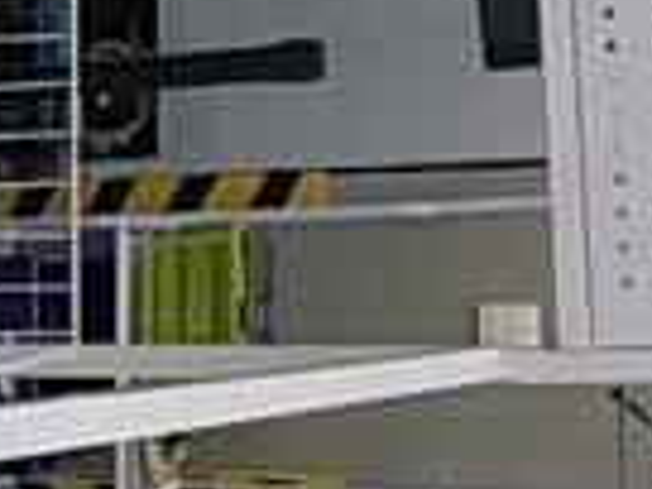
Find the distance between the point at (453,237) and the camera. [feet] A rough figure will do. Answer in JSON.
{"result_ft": 7}
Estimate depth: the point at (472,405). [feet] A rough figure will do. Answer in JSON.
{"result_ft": 7}
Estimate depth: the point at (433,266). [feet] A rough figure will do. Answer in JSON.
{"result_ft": 7}
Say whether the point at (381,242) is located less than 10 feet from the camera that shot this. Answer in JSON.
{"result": true}
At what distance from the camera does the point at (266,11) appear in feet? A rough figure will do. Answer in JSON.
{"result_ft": 8}
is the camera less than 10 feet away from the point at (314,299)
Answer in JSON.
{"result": true}
